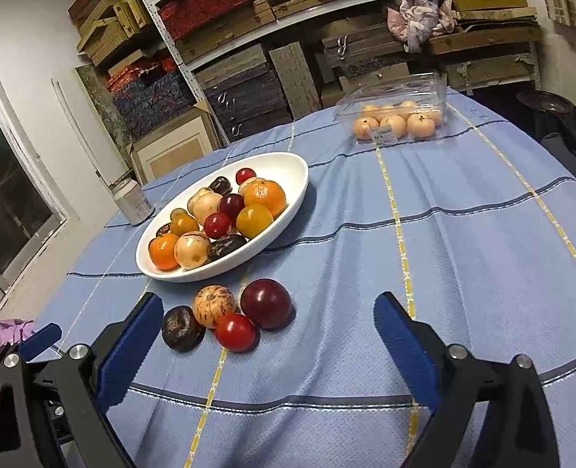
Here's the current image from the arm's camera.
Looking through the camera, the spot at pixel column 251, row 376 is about 18.4 cm away.
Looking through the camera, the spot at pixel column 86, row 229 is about 121.7 cm away.
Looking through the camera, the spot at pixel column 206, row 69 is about 118.9 cm away.
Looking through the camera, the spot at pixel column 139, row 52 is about 122.1 cm away.
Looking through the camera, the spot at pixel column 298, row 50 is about 108.8 cm away.
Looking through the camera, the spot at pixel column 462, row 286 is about 16.8 cm away.
